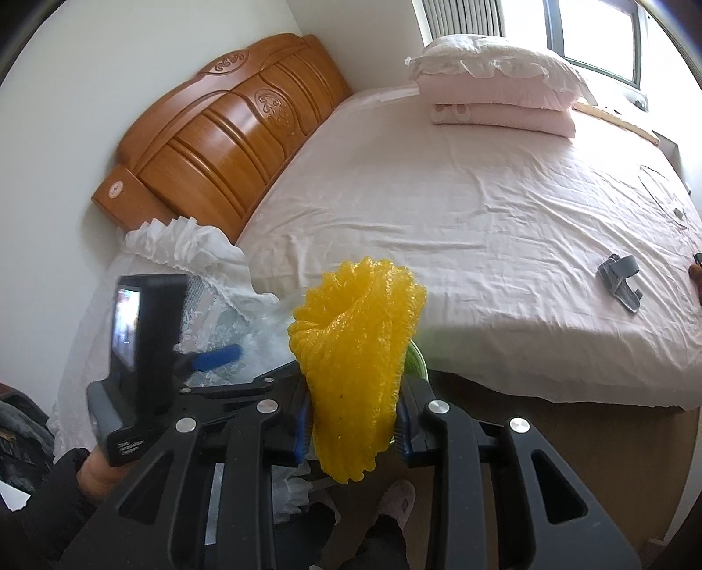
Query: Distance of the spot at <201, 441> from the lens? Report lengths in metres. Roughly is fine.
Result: Looks like 0.06 m.
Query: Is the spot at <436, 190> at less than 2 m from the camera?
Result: yes
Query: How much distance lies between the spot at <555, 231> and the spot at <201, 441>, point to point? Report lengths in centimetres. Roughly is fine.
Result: About 77 cm, straight-line.
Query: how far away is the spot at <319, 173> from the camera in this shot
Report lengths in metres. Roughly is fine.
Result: About 0.95 m from the camera.
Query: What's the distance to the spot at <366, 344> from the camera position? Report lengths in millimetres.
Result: 90 mm from the camera.
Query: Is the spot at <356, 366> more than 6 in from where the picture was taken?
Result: no
